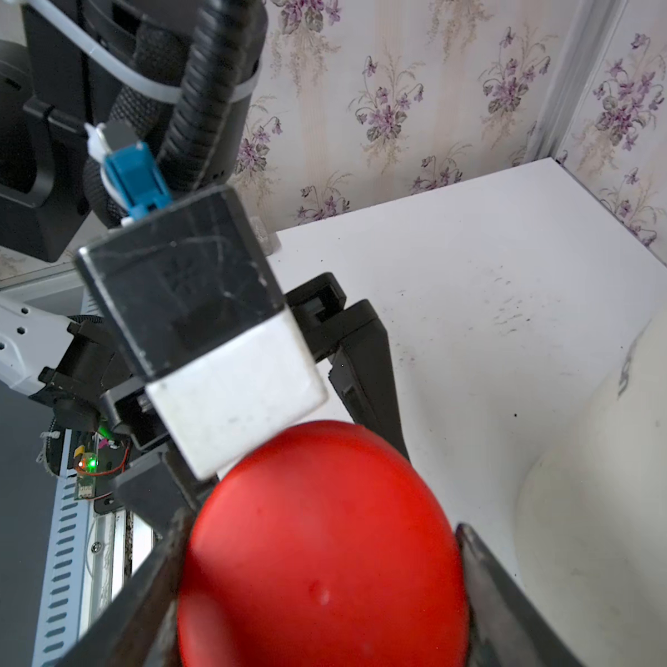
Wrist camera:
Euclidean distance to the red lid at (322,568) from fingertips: 0.018 m
